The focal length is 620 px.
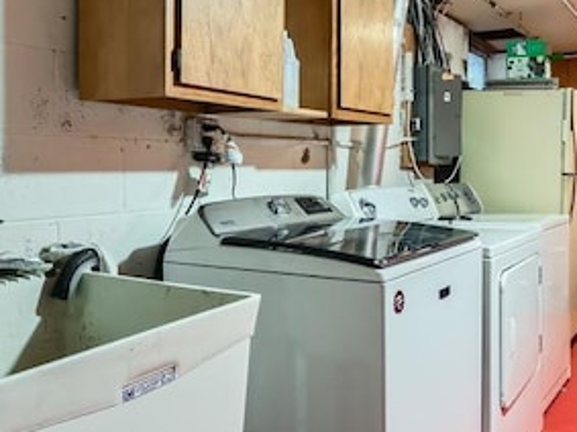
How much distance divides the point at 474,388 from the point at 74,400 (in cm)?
150

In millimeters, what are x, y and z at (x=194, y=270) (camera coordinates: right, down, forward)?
(-260, 152, 1937)

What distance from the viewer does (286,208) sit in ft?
7.42

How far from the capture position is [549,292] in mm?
2952

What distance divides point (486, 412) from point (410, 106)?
1733 millimetres

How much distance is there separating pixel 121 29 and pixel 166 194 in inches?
22.6

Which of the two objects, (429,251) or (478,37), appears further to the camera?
(478,37)

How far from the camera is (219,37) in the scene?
1.77 m

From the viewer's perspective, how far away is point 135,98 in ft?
5.74

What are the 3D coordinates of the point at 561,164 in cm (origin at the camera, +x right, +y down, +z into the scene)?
(161, -30, 346)

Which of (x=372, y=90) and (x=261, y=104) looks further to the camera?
(x=372, y=90)

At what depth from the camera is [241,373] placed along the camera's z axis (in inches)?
51.2

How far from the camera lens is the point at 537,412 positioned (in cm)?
271

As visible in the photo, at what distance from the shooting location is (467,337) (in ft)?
6.71

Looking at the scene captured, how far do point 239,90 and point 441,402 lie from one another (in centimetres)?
111

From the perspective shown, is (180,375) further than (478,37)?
No

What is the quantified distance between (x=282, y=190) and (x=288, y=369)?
924mm

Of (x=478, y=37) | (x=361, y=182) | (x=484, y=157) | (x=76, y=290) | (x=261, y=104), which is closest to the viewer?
(x=76, y=290)

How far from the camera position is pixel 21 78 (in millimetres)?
1747

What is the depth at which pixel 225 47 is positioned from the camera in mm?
1795

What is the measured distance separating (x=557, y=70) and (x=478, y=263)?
13.5ft

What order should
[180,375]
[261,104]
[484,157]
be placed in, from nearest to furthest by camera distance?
[180,375]
[261,104]
[484,157]

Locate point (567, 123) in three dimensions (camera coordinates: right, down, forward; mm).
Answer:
(1664, -549, 3465)
